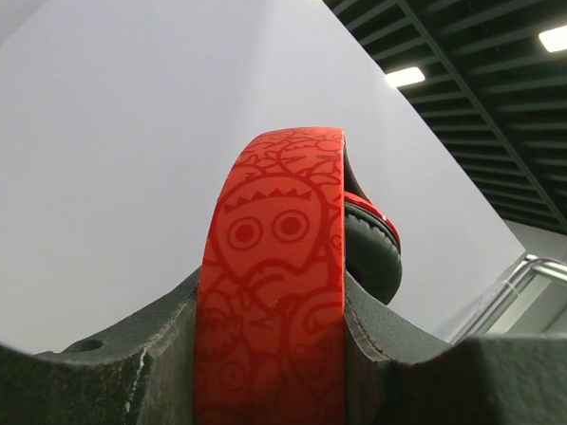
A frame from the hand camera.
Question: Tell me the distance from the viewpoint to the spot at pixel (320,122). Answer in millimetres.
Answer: 763 mm

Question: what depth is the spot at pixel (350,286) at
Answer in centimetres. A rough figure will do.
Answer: 11 cm

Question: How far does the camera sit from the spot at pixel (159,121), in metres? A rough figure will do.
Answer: 0.71 m

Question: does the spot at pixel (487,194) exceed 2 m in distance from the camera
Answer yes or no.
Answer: Yes

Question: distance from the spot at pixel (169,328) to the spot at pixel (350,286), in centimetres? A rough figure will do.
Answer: 5 cm

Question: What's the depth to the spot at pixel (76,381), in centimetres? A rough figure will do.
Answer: 5 cm

